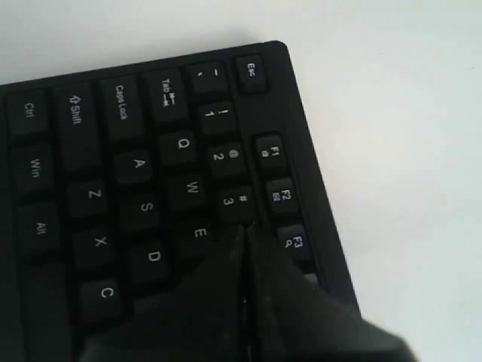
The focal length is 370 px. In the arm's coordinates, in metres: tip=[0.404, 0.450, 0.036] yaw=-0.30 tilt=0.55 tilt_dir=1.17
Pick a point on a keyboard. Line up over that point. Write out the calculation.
Keyboard: pixel (129, 162)
Where the gripper would land: (239, 264)
Offset right in the picture: about -0.044 m
Offset up in the picture: about 0.039 m
Picture right, in the arm's axes = (cos(yaw), sin(yaw)) = (cos(-0.30), sin(-0.30)) = (0.955, -0.296)
Picture up, in the arm's axes = (-sin(yaw), cos(yaw)) = (0.296, 0.955)
Move = offset right * picture right + offset up * picture up = -0.044 * (0.955, -0.296) + 0.039 * (0.296, 0.955) = (-0.030, 0.050) m
Target = tip + move = (0.404, 0.450) + (-0.030, 0.050) = (0.374, 0.500) m
Distance to move = sqrt((-0.030)^2 + 0.050^2) = 0.058 m
Lined up already (within 0.02 m)? 0.058 >= 0.02, so no
